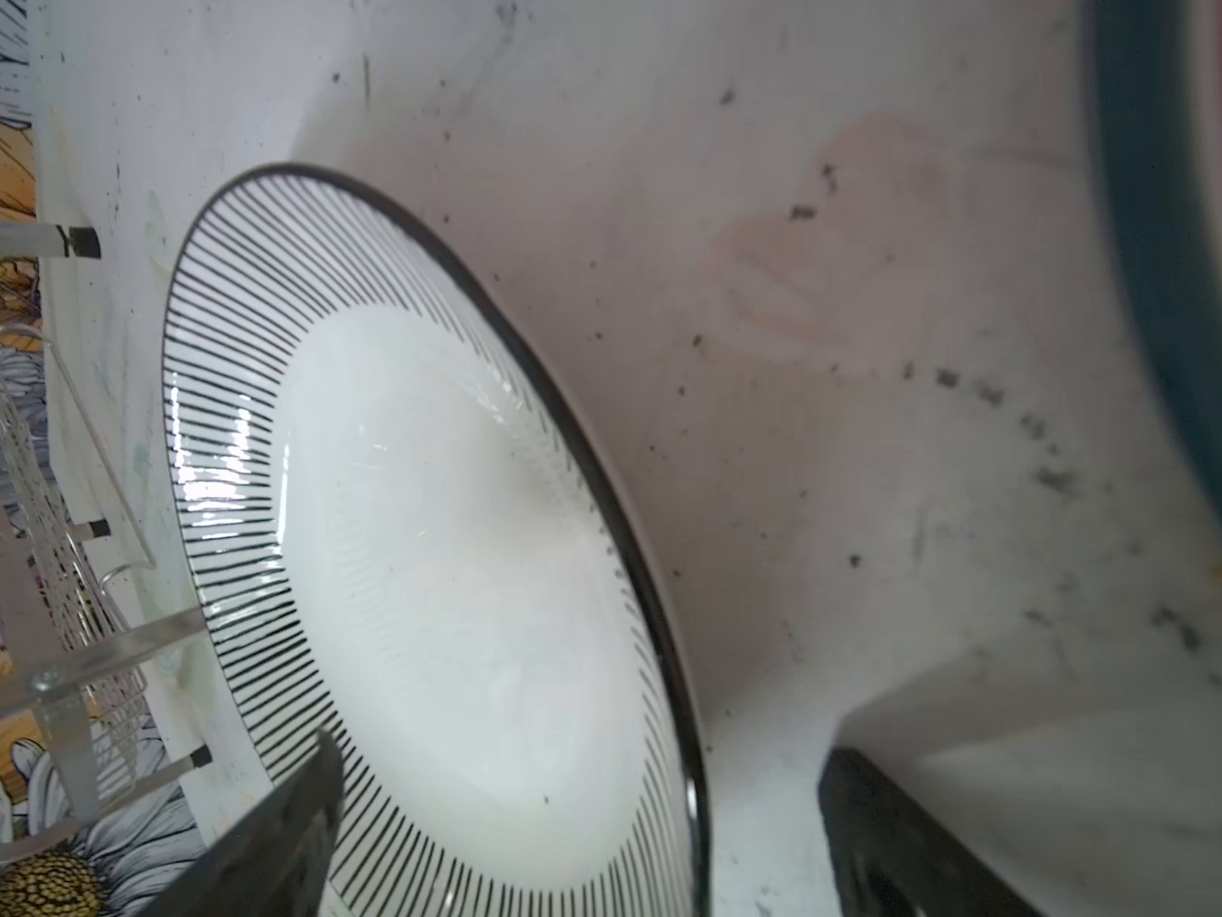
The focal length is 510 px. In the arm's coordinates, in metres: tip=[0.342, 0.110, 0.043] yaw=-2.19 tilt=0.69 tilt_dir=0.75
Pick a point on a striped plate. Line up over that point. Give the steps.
Striped plate: at (422, 575)
Spot straight below the gripper: (645, 705)
Gap right in the image ≈ -0.074 m
Gap up in the image ≈ 0.006 m
Image right, in the arm's axes = (cos(yaw), sin(yaw)) = (cos(-2.19), sin(-2.19)) = (-0.580, -0.814)
Image up, in the arm's axes = (-sin(yaw), cos(yaw)) = (0.814, -0.580)
Move = gap right · image right + gap up · image up = -0.074 · (-0.580, -0.814) + 0.006 · (0.814, -0.580) = (0.048, 0.057) m
New position = tip + move = (0.342, 0.110) + (0.048, 0.057) = (0.390, 0.167) m
Length of the move = √(0.048² + 0.057²) = 0.075 m
Lined up before the move (within 0.02 m)? 0.075 ≥ 0.02, so no
